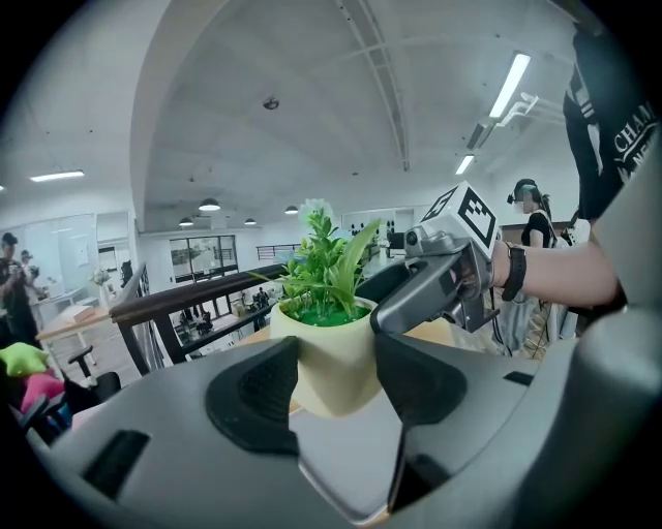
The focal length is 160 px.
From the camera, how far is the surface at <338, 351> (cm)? 8.9
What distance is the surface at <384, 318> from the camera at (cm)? 9.5
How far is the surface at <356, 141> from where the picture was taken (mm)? 3309
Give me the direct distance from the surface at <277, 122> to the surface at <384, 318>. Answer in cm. 385.4
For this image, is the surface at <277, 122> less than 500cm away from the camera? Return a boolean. true
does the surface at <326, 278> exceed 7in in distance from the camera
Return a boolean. false
